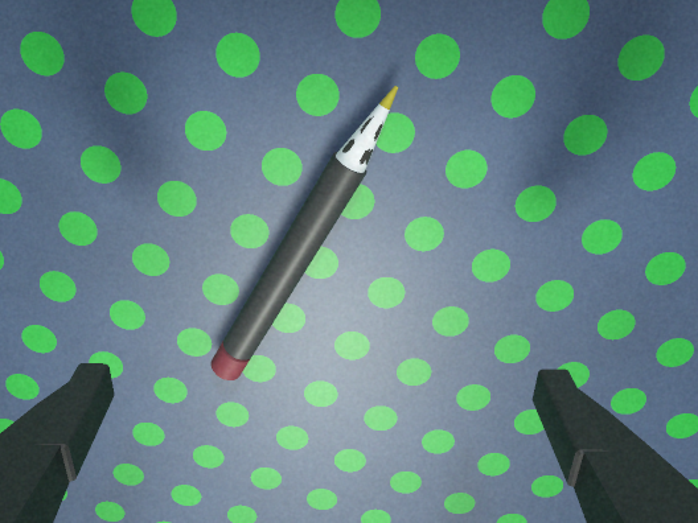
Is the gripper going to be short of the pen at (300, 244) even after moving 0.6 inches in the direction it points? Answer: Yes.
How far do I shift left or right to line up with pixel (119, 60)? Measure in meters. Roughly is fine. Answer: left 0.05
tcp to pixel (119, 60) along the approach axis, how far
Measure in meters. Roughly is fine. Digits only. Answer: 0.04
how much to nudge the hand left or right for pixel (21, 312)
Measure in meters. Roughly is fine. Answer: left 0.08
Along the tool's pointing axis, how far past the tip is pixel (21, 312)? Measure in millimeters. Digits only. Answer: 41
